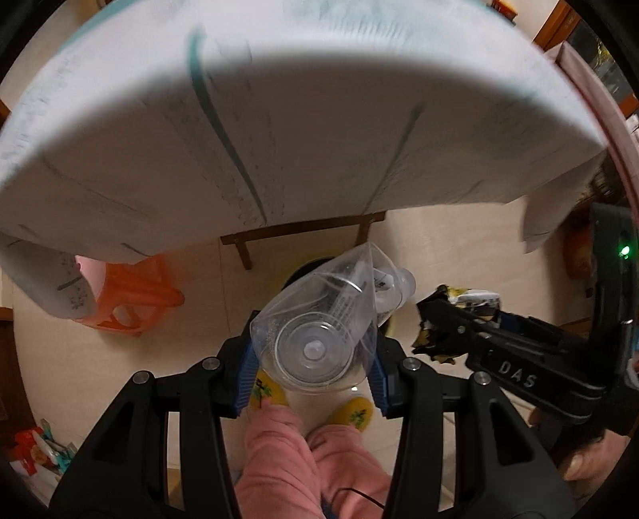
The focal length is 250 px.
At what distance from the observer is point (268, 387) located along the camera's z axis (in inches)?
25.20

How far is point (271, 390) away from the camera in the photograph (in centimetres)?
63.7

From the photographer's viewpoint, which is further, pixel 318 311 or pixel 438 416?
pixel 318 311

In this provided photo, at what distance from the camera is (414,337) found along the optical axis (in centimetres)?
71.9

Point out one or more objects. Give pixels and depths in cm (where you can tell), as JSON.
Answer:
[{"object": "wrapper", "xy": [477, 301]}, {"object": "wooden brace", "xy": [300, 230]}, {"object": "clear plastic bottle", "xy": [320, 319]}, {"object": "pale tiled floor", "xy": [168, 359], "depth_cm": 64.1}, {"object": "counter", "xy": [280, 140]}, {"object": "orange stool", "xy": [132, 300], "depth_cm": 46.2}]

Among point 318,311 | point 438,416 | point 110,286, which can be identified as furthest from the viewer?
point 110,286

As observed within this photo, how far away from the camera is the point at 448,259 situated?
792mm

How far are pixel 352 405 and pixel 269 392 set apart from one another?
0.822 ft

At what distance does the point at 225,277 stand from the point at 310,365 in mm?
680

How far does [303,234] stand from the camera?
30.30 inches

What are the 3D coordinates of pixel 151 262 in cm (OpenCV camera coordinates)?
(-51.0, 3.2, 65.4)

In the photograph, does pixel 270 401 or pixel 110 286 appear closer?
pixel 110 286

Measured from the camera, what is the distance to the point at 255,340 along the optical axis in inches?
3.88

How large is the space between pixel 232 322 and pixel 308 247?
0.328m

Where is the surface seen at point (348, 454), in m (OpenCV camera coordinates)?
(0.084, 0.499, 0.452)

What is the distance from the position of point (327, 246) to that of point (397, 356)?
0.683m

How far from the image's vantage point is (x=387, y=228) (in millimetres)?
797

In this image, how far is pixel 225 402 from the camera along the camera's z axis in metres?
0.064
